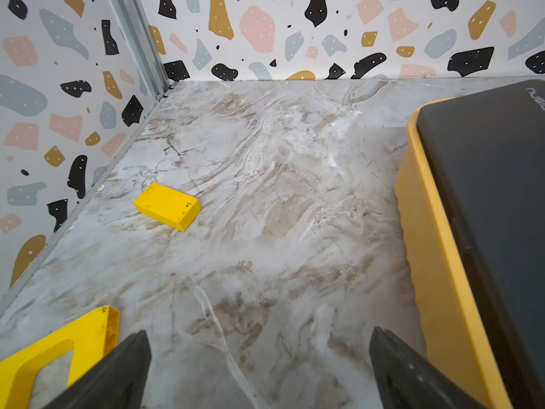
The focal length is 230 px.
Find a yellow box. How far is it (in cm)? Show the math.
Position in the image: (173, 208)
Edge pixels: (160, 221), (174, 190)
Size in pixels = sqrt((174 - 160)^2 + (221 - 190)^2) = 34 px
True size: about 3.2 cm
Depth = focal length * true size / size in pixels = 230 * 3.2 / 34 = 21.6 cm
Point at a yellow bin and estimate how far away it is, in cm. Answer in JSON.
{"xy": [460, 352], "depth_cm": 10.1}
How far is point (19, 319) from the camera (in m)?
0.181
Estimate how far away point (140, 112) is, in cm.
41.9
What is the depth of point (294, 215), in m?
0.219
